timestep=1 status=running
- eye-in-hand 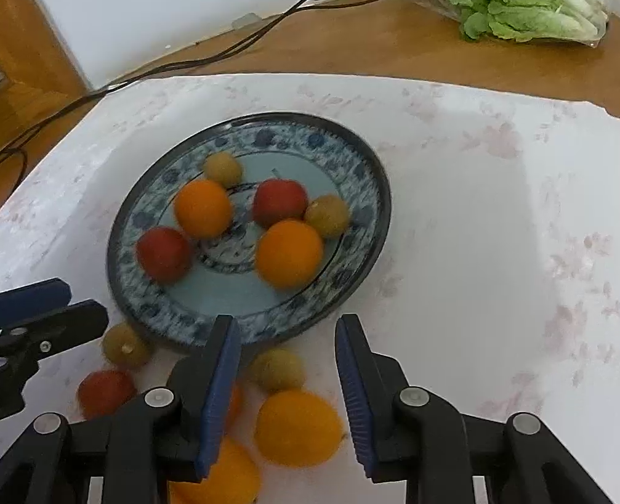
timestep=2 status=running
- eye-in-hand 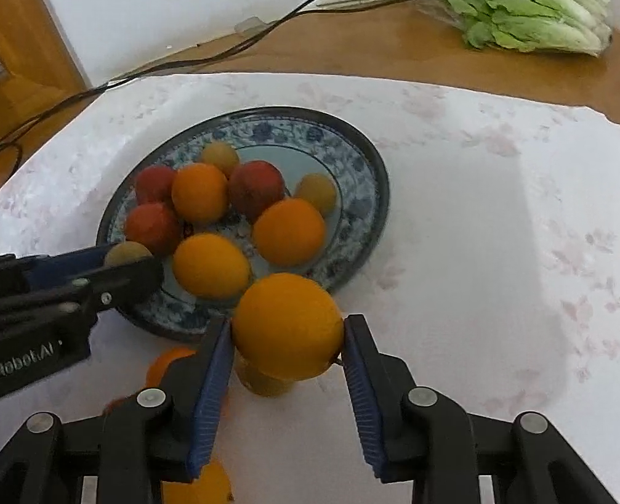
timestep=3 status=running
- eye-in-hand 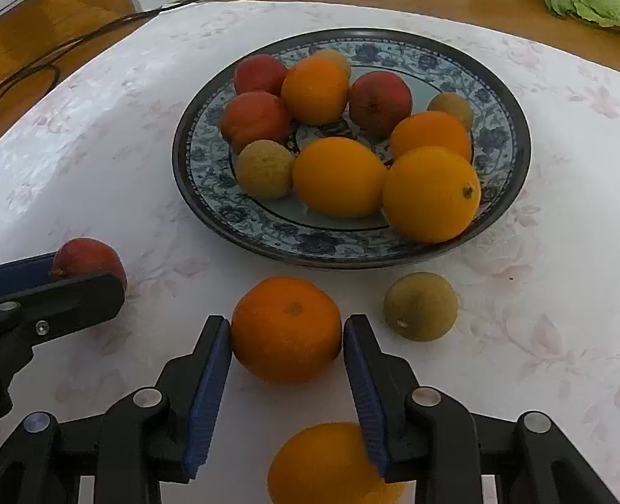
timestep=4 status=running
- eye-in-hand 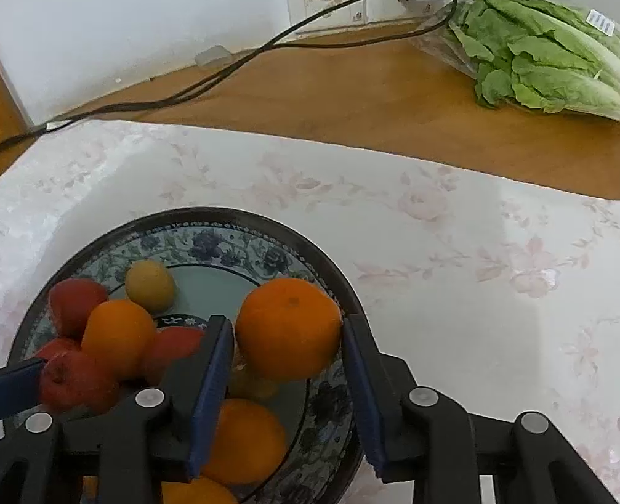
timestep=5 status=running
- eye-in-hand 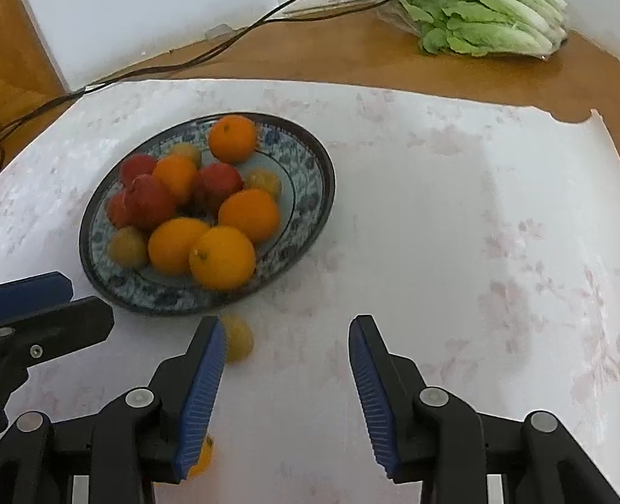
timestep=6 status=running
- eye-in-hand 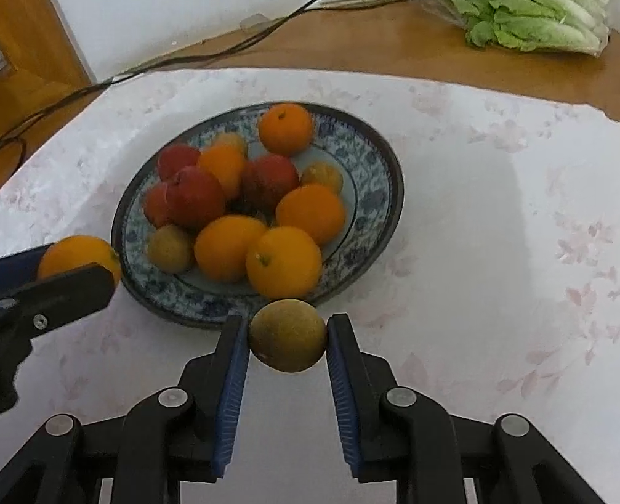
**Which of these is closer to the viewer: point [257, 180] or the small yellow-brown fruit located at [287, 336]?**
Of the small yellow-brown fruit located at [287, 336] and point [257, 180], the one nearer the lens is the small yellow-brown fruit located at [287, 336].

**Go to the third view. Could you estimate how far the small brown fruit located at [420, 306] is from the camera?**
The small brown fruit located at [420, 306] has a depth from the camera of 11.8 cm.

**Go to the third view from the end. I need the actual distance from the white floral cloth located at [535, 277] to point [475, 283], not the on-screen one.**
Between the white floral cloth located at [535, 277] and point [475, 283], the distance is 3.5 cm.

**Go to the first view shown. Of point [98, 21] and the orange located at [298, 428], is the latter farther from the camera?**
No

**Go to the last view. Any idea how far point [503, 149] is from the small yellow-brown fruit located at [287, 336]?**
A straight line from point [503, 149] to the small yellow-brown fruit located at [287, 336] would be 20.6 cm long.

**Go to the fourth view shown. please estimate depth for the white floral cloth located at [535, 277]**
Relative to the camera, the white floral cloth located at [535, 277] sits at a depth of 17.0 cm.

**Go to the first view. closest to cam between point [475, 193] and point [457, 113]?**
Of point [475, 193] and point [457, 113], the shallower in depth is point [475, 193].

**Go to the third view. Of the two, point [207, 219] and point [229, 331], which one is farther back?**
Of point [207, 219] and point [229, 331], the one sitting further away is point [207, 219].

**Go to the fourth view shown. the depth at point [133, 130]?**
Looking through the camera, point [133, 130] is about 29.6 cm away.

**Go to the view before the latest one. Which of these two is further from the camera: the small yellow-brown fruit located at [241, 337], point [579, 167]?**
Comparing the small yellow-brown fruit located at [241, 337] with point [579, 167], the object at greater depth is point [579, 167].

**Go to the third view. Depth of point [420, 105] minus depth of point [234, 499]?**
The distance from the camera to point [420, 105] exceeds that to point [234, 499] by 8.1 cm.

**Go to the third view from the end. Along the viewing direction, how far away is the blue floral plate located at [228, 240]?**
The distance from the camera to the blue floral plate located at [228, 240] is 18.8 cm.

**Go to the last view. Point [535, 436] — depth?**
Relative to the camera, point [535, 436] sits at a depth of 6.5 cm.

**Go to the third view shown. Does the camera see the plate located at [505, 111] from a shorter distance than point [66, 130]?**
Yes

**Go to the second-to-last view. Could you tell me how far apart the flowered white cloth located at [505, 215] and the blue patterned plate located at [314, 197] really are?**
The Euclidean distance from the flowered white cloth located at [505, 215] to the blue patterned plate located at [314, 197] measures 12.3 cm.

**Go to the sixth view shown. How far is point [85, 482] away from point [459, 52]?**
distance from point [85, 482] to point [459, 52] is roughly 41.9 cm

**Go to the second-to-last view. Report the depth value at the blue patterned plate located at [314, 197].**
The distance between the lens and the blue patterned plate located at [314, 197] is 23.1 cm.

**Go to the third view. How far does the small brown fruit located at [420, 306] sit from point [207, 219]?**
The segment joining point [207, 219] and the small brown fruit located at [420, 306] has a length of 8.6 cm.

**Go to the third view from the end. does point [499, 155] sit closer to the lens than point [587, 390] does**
No

